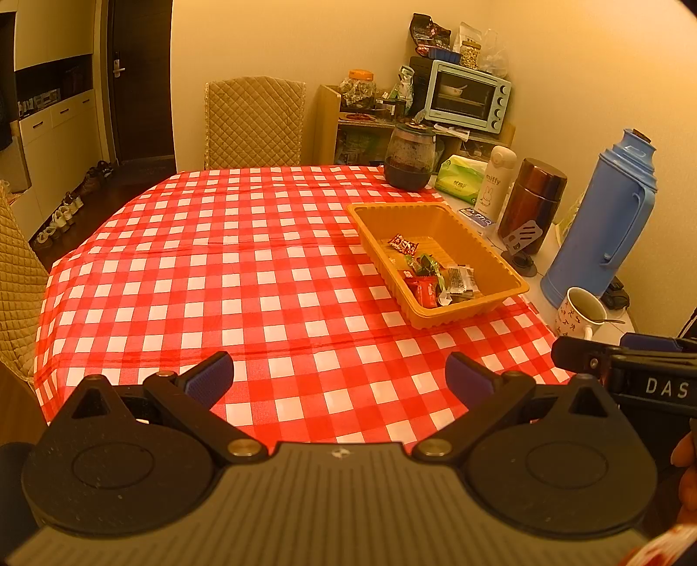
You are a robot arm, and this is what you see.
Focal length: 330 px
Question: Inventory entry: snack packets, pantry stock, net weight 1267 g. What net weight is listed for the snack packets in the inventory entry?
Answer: 1267 g

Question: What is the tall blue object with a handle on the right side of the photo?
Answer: It is a large vacuum flask or thermos jug.

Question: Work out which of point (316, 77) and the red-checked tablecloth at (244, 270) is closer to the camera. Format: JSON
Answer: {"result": "red-checked tablecloth at (244, 270)"}

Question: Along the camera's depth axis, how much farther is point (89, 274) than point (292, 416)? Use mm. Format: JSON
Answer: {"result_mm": 115}

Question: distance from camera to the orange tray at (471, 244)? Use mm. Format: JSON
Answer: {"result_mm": 542}

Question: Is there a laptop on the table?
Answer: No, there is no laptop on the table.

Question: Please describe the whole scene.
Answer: This looks like a home dining area, with a table covered in a checked cloth and a shallow basket of small wrapped packets on it. Flasks, a mug and other containers stand along the right side, and a toaster oven sits on a cabinet at the back. Chairs with quilted covers stand around the table, and a dark door and some shoes can be seen at the back left.

